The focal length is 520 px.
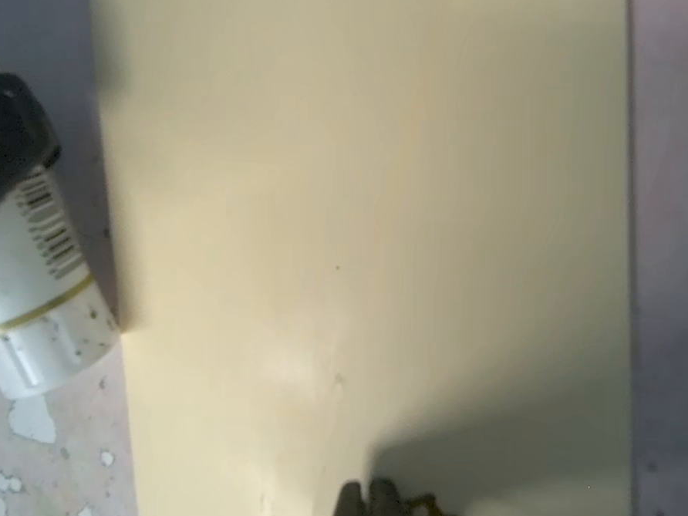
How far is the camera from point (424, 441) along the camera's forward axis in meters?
0.099

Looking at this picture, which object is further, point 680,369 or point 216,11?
point 216,11

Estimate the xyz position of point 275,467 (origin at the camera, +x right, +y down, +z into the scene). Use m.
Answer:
(-0.014, 0.041, 0.117)

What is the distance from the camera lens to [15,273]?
0.354 feet

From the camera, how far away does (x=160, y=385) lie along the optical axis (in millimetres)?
130

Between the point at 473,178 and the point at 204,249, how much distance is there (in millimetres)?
61

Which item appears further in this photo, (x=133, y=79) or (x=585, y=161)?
(x=133, y=79)

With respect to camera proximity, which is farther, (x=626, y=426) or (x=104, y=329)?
(x=104, y=329)

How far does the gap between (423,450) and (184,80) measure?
0.085 metres

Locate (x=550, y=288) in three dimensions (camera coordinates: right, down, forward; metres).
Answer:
(0.034, 0.004, 0.084)

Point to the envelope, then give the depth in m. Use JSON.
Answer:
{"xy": [371, 143], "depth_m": 0.094}

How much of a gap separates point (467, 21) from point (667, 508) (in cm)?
7.8

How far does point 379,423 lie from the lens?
0.103 meters

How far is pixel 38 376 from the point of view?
0.372ft

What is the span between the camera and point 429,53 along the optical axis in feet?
0.282

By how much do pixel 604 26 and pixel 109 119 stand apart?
107 mm

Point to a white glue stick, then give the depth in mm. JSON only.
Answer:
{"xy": [26, 287], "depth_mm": 109}

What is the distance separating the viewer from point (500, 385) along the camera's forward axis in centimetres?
9.1

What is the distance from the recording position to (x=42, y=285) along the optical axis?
0.111 m
